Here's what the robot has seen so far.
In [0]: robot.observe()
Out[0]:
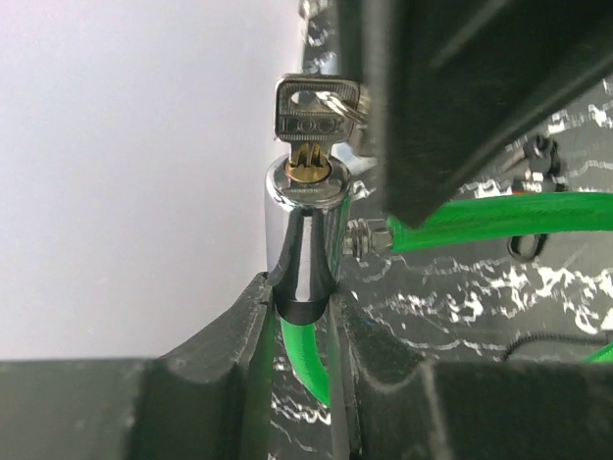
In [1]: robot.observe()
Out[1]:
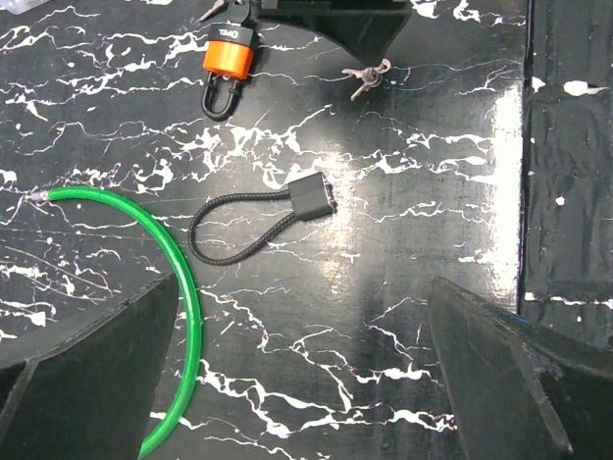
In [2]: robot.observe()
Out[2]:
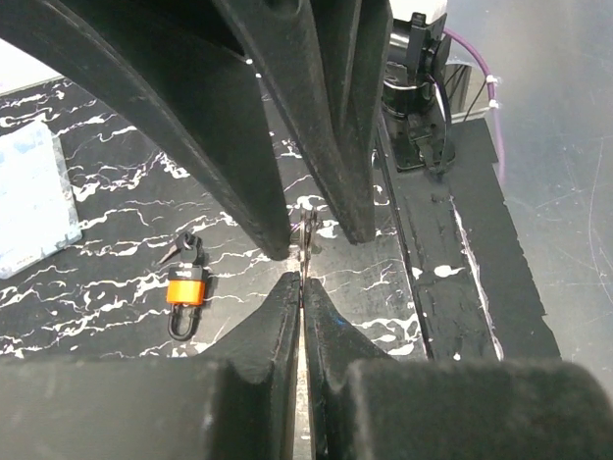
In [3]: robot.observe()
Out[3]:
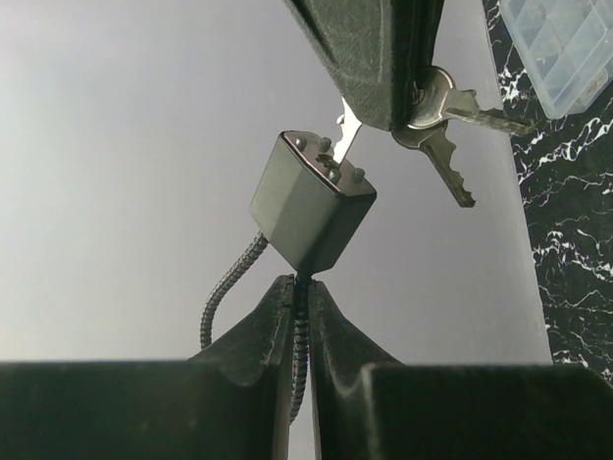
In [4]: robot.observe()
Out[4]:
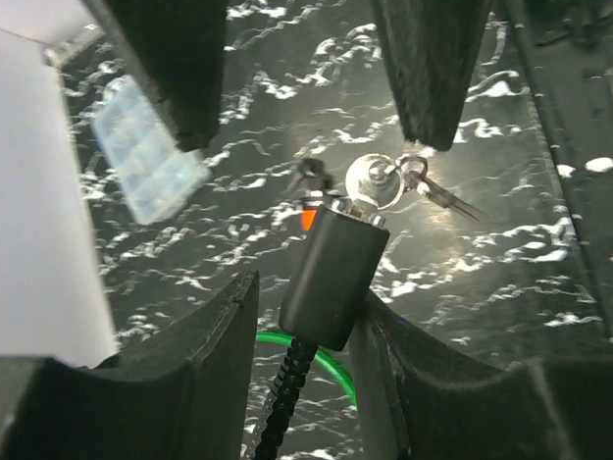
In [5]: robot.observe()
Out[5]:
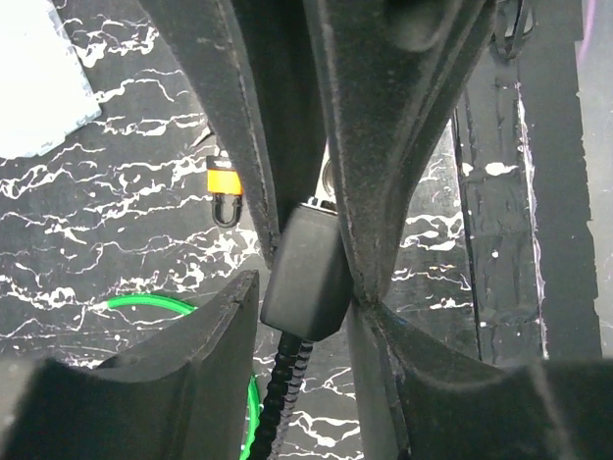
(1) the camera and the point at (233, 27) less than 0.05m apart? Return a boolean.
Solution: false
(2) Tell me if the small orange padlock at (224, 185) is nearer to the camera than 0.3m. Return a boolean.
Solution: false
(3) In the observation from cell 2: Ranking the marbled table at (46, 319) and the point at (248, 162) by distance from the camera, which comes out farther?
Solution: marbled table at (46, 319)
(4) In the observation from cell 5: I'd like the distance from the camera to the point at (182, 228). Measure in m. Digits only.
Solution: 0.521
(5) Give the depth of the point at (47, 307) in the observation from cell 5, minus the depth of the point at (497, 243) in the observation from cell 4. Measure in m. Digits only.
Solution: 0.130
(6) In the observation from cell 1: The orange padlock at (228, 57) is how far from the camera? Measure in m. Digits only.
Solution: 0.382
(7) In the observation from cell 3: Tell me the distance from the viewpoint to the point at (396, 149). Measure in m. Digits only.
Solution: 0.704
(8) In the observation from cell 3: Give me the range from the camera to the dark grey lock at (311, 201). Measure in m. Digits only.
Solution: 0.119
